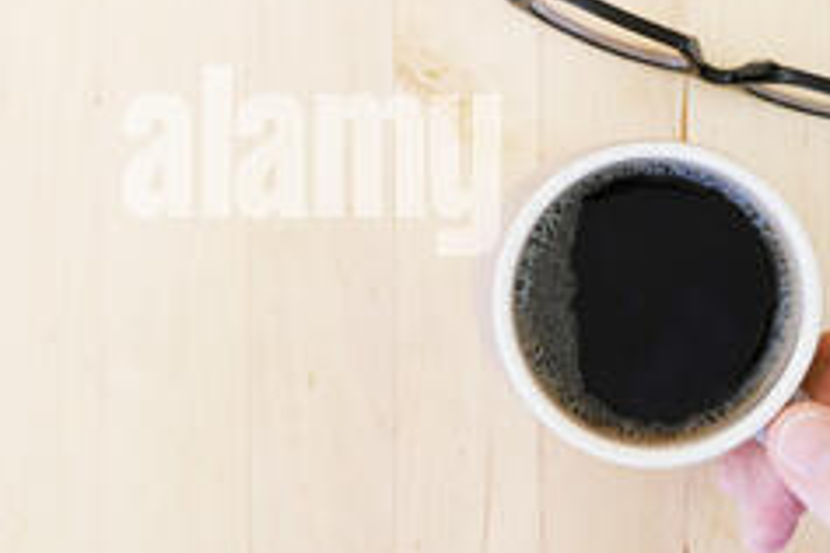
Jaw opening for the black coffee at x=653, y=302?
[A] 35 cm [B] 8 cm [C] 4 cm [D] 17 cm
Answer: B
Measure the width of the white coffee mug at x=775, y=372 from the image.
[A] 8 cm [B] 19 cm [C] 41 cm
Answer: A
Depth estimate for the white coffee mug at x=775, y=372, please.
[A] 75 cm [B] 39 cm
Answer: B
